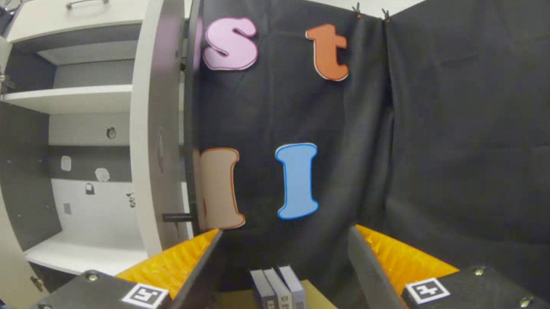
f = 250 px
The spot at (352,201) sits 72.5 cm from the camera.
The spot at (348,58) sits 79.2 cm from the camera.
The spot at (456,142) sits 53.8 cm from the camera.
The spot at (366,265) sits 11.2 cm from the camera.
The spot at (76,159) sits 53.1 cm from the camera.
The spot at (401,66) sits 73.2 cm from the camera.
